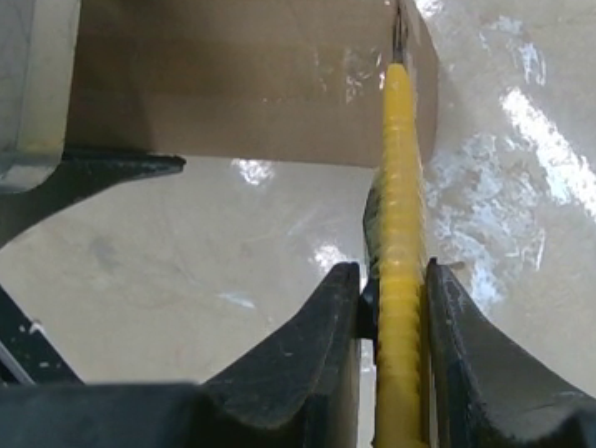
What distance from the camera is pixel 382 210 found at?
0.134m

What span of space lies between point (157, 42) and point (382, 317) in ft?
0.422

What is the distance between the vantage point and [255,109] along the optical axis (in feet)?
0.675

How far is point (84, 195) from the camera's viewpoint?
0.622 feet

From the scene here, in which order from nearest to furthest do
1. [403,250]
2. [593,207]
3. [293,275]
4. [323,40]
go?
[403,250] → [323,40] → [593,207] → [293,275]

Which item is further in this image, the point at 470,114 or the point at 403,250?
the point at 470,114

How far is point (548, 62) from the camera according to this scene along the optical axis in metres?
0.350

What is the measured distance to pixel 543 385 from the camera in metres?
0.078

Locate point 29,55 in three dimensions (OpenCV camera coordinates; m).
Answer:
(-0.030, -0.019, 0.079)

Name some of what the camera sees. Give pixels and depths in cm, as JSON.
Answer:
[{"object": "yellow utility knife", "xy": [395, 268], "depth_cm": 12.6}]

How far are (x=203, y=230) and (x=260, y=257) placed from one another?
0.129ft

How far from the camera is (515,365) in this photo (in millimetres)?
86

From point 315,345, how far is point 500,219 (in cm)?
29.6

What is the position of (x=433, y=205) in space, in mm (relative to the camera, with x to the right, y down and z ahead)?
(80, -11, 378)

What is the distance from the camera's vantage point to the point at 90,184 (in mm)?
190

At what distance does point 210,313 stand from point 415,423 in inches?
12.81

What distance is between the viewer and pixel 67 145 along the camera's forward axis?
0.739 feet

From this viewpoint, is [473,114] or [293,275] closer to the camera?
[473,114]
